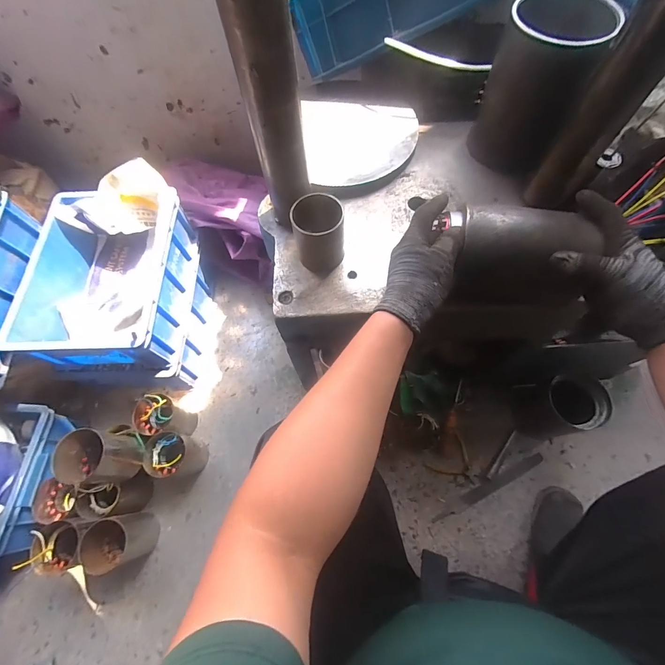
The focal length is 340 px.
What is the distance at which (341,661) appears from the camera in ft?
0.978

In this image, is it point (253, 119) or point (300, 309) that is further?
point (300, 309)

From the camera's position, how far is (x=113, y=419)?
89.8cm

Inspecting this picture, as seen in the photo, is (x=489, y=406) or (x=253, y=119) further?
(x=489, y=406)

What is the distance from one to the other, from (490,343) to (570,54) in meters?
0.453

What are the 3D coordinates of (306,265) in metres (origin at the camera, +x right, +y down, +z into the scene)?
(-0.037, -0.098, 0.502)

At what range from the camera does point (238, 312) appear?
98.0 centimetres

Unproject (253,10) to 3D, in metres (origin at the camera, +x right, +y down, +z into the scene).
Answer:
(-0.069, -0.283, 0.301)

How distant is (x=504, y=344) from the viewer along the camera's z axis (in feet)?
2.210

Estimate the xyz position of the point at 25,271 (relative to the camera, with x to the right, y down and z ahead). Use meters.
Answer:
(-0.648, -0.129, 0.722)

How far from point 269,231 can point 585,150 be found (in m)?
0.444

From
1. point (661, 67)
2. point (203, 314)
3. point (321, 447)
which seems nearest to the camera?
point (321, 447)

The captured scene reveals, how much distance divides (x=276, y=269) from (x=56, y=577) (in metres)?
0.825

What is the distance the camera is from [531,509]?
76.6 centimetres

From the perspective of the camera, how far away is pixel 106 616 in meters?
0.704

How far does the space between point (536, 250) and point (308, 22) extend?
0.556m

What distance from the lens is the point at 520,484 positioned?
78.8cm

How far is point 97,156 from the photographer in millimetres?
1039

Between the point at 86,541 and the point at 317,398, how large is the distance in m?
0.659

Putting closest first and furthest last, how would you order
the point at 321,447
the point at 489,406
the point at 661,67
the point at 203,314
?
1. the point at 321,447
2. the point at 661,67
3. the point at 489,406
4. the point at 203,314

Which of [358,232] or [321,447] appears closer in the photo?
[321,447]

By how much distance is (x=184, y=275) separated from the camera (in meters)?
0.850

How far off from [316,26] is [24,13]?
2.250 feet
